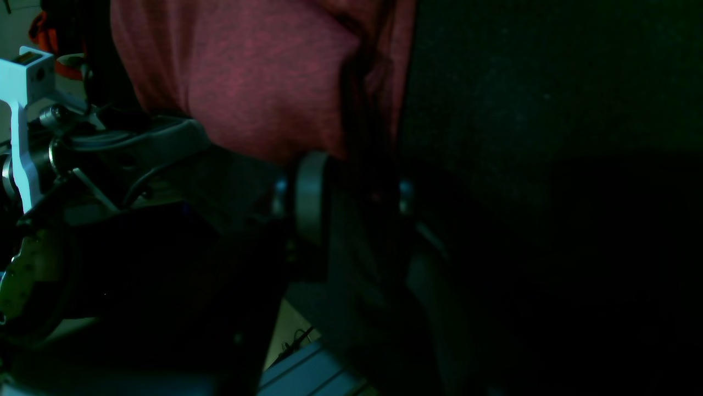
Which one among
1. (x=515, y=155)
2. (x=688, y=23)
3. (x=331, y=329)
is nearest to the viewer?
(x=688, y=23)

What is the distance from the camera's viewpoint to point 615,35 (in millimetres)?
64

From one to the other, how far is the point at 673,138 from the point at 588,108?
0.054 feet

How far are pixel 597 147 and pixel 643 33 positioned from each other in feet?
0.079

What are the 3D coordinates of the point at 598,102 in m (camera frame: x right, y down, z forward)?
(0.056, -0.022, 0.068)

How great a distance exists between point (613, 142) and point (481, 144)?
0.031 meters

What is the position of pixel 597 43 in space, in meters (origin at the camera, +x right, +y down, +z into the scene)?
(0.055, -0.035, 0.066)

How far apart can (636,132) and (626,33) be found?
0.069ft

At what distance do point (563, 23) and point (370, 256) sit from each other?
10.5 centimetres

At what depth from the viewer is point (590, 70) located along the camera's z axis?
68mm

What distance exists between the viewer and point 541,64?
0.246 feet

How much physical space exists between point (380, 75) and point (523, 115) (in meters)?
0.048

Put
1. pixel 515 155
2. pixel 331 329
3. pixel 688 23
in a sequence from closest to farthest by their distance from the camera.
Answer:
pixel 688 23 → pixel 515 155 → pixel 331 329

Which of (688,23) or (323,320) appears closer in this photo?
(688,23)

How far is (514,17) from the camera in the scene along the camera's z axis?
7.7cm

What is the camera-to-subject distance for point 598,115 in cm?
6.9

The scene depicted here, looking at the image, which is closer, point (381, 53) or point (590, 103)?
point (590, 103)

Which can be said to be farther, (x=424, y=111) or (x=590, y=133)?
(x=424, y=111)

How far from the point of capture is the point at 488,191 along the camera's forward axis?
92 mm

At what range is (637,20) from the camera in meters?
0.061

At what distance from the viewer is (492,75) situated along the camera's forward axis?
0.084m

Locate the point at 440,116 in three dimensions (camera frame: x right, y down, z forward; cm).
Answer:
(2.9, -2.6, 9.8)

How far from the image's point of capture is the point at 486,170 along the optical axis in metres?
0.091
